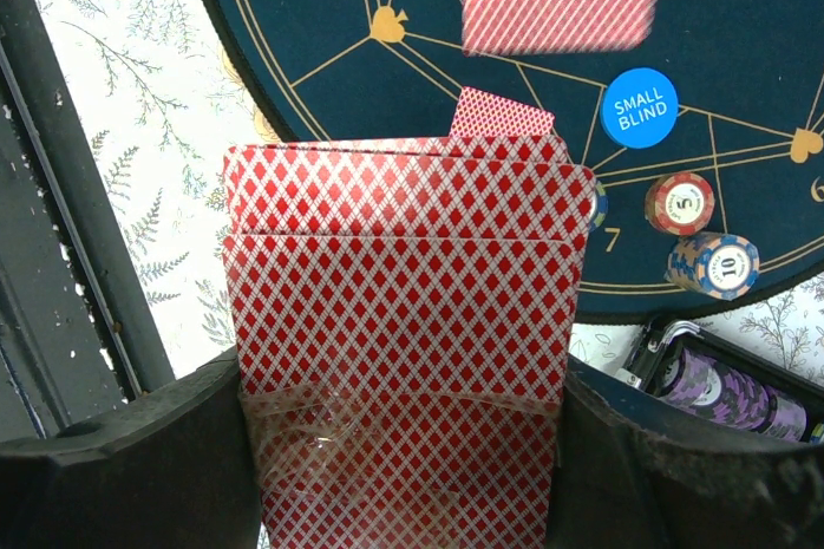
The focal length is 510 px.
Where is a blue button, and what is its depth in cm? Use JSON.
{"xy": [640, 95], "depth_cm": 32.5}
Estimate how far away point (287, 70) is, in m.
0.312
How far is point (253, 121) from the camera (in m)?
0.319
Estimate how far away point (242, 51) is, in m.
0.309
